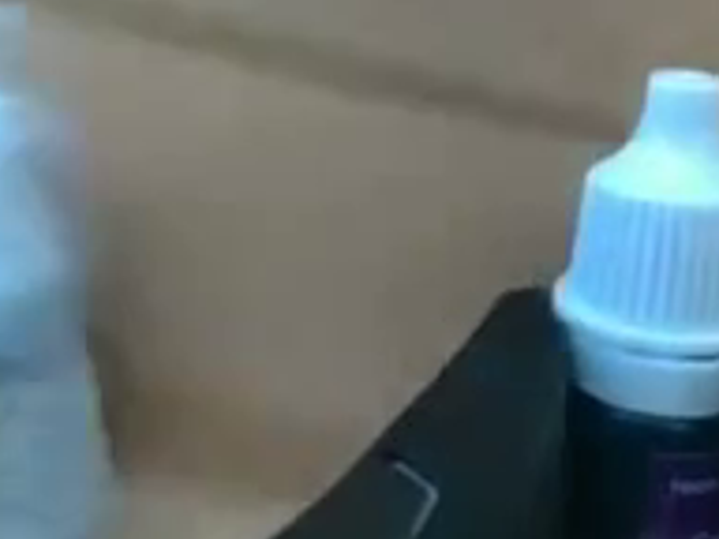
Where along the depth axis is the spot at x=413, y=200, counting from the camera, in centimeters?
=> 11.2cm
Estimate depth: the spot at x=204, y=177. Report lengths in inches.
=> 4.6in
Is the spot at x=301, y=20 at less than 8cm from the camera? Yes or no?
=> no
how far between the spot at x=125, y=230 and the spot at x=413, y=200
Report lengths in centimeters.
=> 2.7cm
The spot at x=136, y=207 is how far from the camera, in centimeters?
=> 11.8cm
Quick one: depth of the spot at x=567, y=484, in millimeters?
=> 93mm
